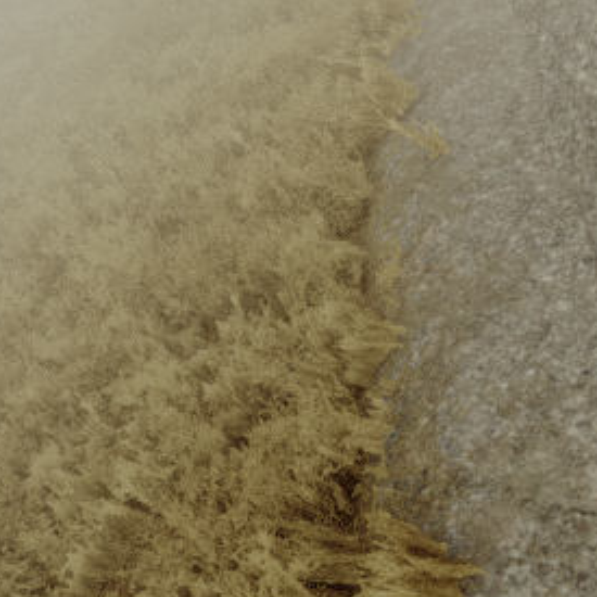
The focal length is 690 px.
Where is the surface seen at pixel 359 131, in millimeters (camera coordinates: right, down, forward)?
(573, -1392, 6446)

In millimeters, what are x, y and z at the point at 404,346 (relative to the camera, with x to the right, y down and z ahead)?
(635, 299, 4034)

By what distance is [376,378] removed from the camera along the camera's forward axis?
4146mm

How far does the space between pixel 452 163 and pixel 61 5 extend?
10.5 m

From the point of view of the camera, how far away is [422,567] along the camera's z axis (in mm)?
2421

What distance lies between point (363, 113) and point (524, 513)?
3.94m

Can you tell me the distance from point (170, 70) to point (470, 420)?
23.4 feet

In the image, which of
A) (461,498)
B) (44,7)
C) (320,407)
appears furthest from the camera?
(44,7)

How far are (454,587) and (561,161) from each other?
8.87 feet

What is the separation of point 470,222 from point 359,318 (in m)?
0.92

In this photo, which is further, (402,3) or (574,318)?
(402,3)

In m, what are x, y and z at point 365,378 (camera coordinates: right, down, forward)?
(0.42, 0.51, 4.20)

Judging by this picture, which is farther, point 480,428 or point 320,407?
point 320,407

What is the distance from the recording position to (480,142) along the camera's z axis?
4.80 m

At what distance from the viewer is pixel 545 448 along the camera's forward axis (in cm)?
290

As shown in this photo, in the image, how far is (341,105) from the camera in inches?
251

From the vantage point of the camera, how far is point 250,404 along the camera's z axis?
15.5ft

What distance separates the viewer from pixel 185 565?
3561 millimetres

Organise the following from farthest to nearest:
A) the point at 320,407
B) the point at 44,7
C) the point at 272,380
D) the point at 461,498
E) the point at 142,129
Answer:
the point at 44,7
the point at 142,129
the point at 272,380
the point at 320,407
the point at 461,498

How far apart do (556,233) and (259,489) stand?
2.14m

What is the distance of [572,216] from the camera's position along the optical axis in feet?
12.7

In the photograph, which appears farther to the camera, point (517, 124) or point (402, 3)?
point (402, 3)

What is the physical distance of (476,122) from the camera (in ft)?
16.4
